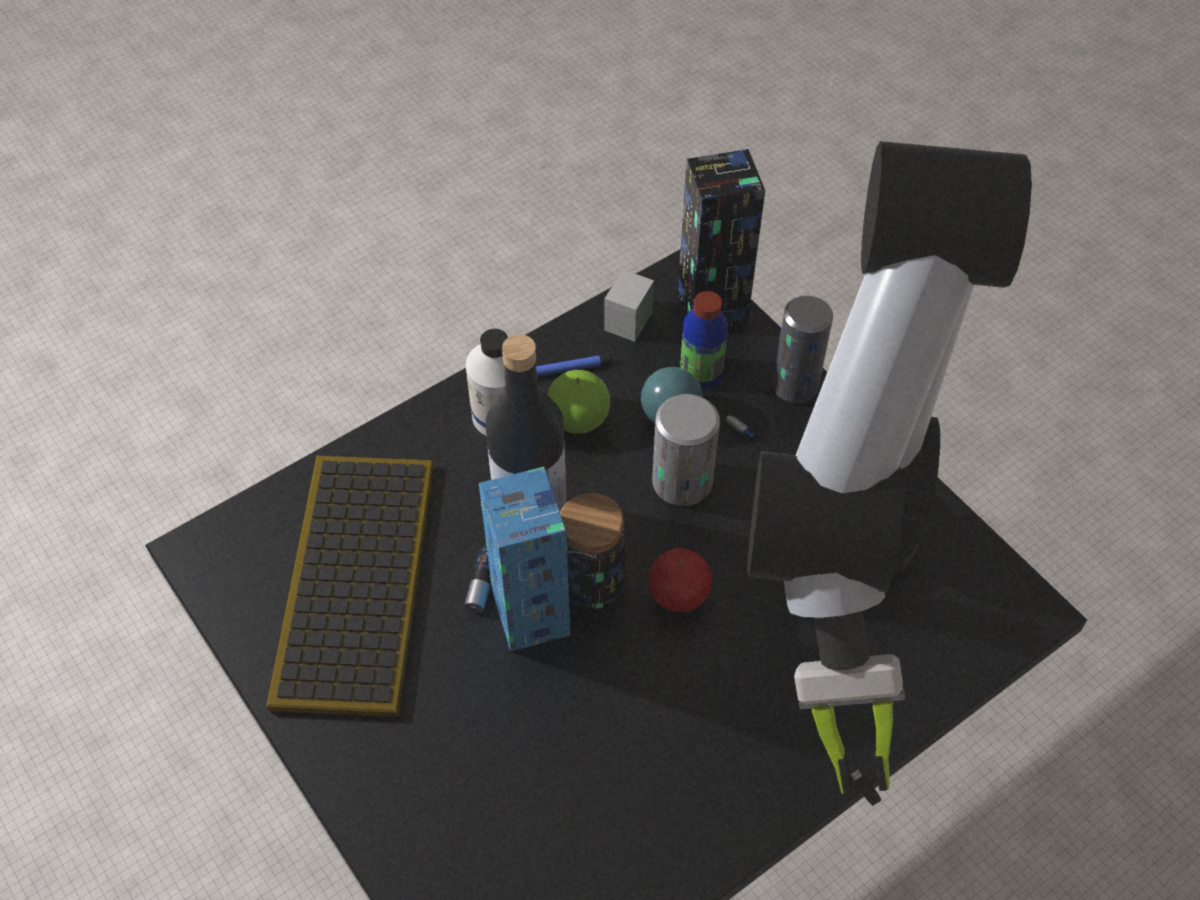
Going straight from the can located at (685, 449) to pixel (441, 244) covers 1.6 m.
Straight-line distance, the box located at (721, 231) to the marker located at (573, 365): 0.2 m.
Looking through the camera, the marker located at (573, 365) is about 1.6 m away.
